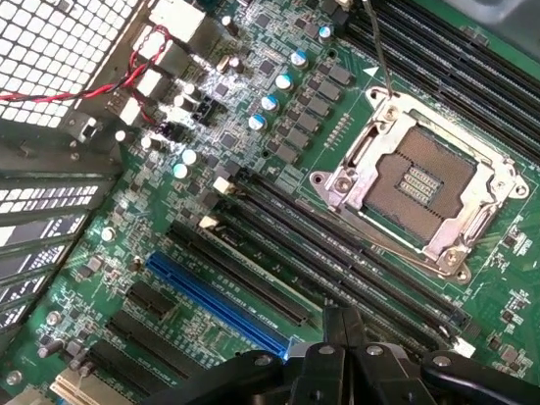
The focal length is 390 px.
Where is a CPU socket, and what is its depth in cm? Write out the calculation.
Pixel: (421, 186)
Endpoints: (354, 142), (484, 230)
Apparent size = √((484 - 354)² + (230 - 142)²) = 157 px
Physical size ≈ 8.4 cm
Distance = focal length × physical size / apparent size = 390 × 8.4 / 157 = 20.9 cm
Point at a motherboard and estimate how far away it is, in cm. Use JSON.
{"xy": [447, 199], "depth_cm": 20.9}
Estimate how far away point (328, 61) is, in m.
0.215
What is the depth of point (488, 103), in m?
0.205
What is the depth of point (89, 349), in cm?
21.0
